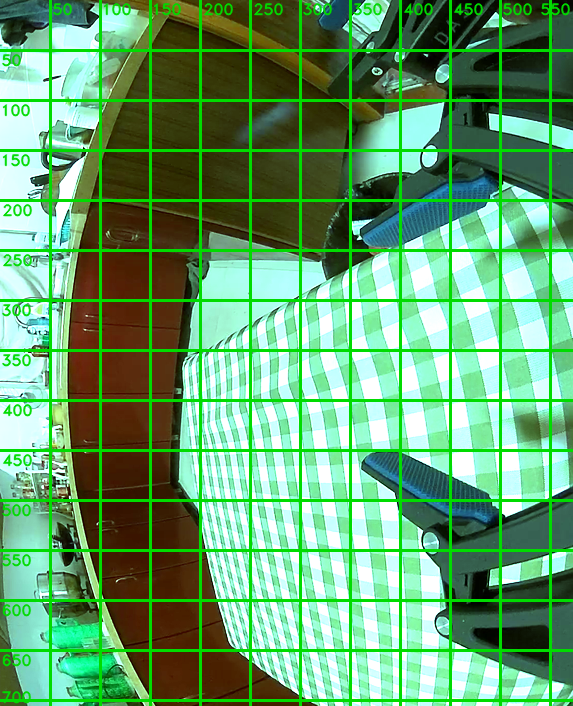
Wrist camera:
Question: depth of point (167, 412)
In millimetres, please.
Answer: 1855 millimetres

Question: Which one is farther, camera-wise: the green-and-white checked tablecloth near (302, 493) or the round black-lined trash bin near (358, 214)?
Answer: the round black-lined trash bin

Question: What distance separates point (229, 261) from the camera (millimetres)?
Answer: 1518 millimetres

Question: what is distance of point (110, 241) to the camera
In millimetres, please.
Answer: 1035 millimetres

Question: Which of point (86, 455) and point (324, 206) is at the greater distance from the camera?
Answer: point (86, 455)

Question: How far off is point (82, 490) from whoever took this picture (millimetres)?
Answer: 1538 millimetres

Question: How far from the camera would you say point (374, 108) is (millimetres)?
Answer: 784 millimetres

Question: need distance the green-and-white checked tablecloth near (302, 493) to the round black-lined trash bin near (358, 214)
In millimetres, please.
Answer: 433 millimetres

